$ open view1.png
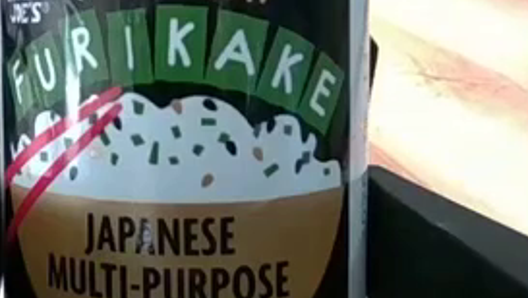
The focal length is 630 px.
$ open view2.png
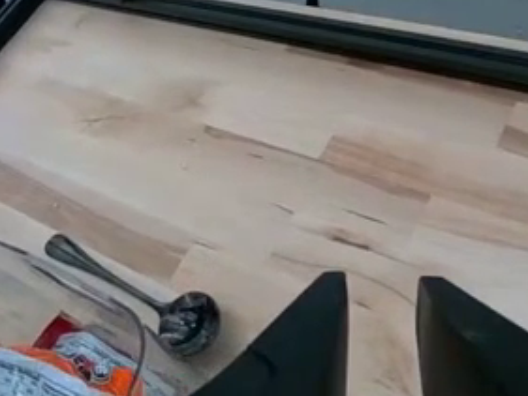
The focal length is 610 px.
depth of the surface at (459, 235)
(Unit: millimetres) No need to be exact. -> Around 374 mm.
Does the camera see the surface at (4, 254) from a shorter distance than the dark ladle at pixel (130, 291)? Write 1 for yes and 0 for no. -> 0
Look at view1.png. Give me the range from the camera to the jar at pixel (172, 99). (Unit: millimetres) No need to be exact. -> Around 76 mm.
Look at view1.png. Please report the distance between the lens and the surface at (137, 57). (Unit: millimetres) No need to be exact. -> Around 75 mm.
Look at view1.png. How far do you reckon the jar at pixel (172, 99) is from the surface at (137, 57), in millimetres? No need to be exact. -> Around 7 mm.
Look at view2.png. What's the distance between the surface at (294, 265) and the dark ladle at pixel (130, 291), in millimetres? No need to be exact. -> Around 126 mm.
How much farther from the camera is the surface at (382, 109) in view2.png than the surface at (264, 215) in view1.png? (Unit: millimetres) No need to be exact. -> 369 mm.
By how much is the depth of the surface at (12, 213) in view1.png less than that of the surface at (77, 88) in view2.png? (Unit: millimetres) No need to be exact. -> 524 mm.
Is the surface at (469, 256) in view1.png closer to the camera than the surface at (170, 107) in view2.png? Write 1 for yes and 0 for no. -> 1
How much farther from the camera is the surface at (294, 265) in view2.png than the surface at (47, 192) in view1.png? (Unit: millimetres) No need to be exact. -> 332 mm.
